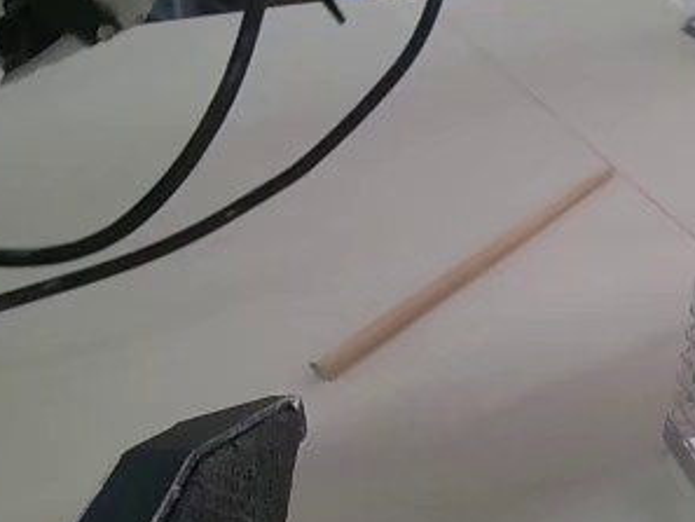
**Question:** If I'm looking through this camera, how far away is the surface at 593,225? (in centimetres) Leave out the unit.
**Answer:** 48.9

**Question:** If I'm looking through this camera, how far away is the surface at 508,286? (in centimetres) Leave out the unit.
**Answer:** 44.6

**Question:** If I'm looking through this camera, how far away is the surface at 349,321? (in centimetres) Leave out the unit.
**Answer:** 42.7

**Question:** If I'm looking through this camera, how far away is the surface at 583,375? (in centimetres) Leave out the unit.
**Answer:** 38.9

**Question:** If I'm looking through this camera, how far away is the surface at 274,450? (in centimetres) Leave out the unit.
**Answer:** 9.6

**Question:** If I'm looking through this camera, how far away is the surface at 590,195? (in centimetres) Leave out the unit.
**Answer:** 51.6

